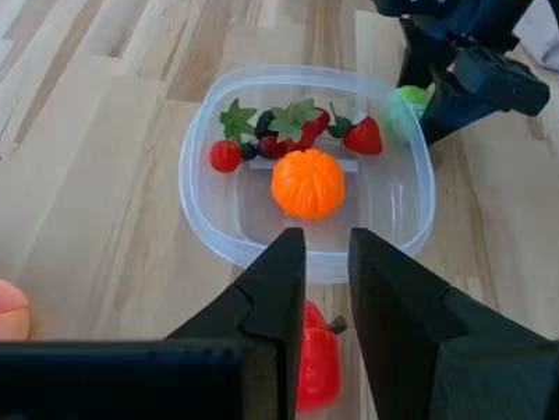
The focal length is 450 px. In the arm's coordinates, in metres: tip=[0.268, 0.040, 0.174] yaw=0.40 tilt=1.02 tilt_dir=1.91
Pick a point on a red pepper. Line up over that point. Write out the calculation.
Red pepper: at (319, 363)
Where the gripper would land: (279, 412)
Offset right in the picture: about 0.018 m
Offset up in the picture: about 0.017 m
Picture right, in the arm's axes = (cos(yaw), sin(yaw)) = (cos(0.40), sin(0.40)) = (0.921, 0.389)
Picture up, in the arm's axes = (-sin(yaw), cos(yaw)) = (-0.389, 0.921)
Move = offset right * picture right + offset up * picture up = 0.018 * (0.921, 0.389) + 0.017 * (-0.389, 0.921) = (0.010, 0.023) m
Goal = tip + move = (0.268, 0.040) + (0.010, 0.023) = (0.278, 0.063) m
Length of the move = sqrt(0.010^2 + 0.023^2) = 0.025 m
Lined up already (within 0.02 m)? 0.025 >= 0.02, so no
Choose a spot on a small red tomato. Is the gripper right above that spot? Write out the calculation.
Small red tomato: at (226, 156)
Where the gripper would land: (279, 412)
Offset right in the picture: about -0.046 m
Offset up in the picture: about 0.169 m
Picture right, in the arm's axes = (cos(yaw), sin(yaw)) = (cos(0.40), sin(0.40)) = (0.921, 0.389)
Picture up, in the arm's axes = (-sin(yaw), cos(yaw)) = (-0.389, 0.921)
Move = offset right * picture right + offset up * picture up = -0.046 * (0.921, 0.389) + 0.169 * (-0.389, 0.921) = (-0.108, 0.138) m
Goal = tip + move = (0.268, 0.040) + (-0.108, 0.138) = (0.160, 0.178) m
Length of the move = sqrt((-0.108)^2 + 0.138^2) = 0.175 m
Lined up (within 0.02 m)? 0.175 >= 0.02, so no
